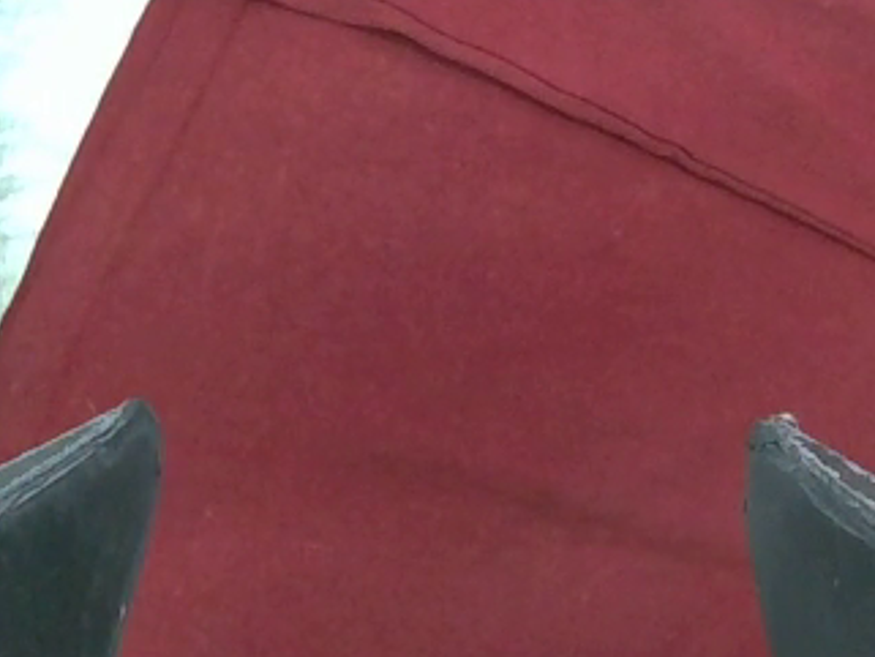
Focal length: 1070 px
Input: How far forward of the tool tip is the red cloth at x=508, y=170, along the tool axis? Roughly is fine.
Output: 7 in.
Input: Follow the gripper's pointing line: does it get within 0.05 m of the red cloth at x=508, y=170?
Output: No.
